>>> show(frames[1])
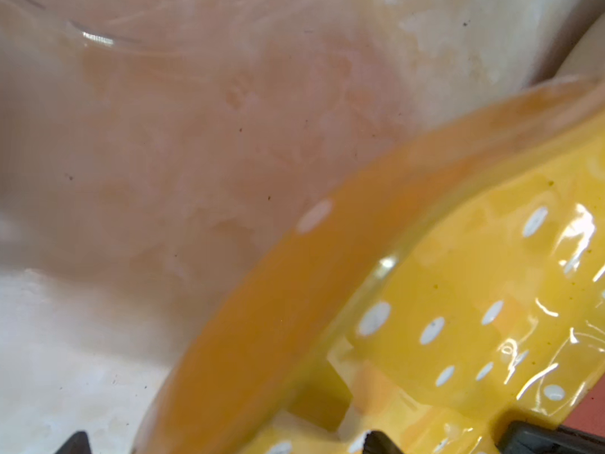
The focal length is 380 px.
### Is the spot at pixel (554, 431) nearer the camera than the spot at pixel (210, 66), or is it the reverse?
the spot at pixel (210, 66)

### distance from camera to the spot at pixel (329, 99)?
6.0 inches

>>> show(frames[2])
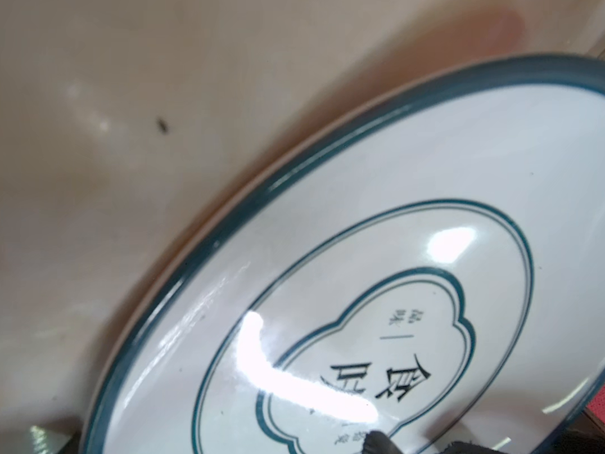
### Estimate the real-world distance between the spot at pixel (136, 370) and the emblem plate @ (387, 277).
2.4 inches

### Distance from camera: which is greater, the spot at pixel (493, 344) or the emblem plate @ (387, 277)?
the spot at pixel (493, 344)

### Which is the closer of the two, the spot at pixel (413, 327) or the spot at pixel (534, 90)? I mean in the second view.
the spot at pixel (534, 90)

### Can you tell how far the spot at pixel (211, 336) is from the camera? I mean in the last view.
2.9 inches

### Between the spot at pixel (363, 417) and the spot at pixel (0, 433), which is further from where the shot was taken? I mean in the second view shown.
the spot at pixel (363, 417)

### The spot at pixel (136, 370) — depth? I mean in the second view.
2.6 inches

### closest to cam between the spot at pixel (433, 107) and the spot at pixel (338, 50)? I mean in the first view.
the spot at pixel (338, 50)

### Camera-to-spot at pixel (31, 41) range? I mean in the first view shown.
3.2 inches

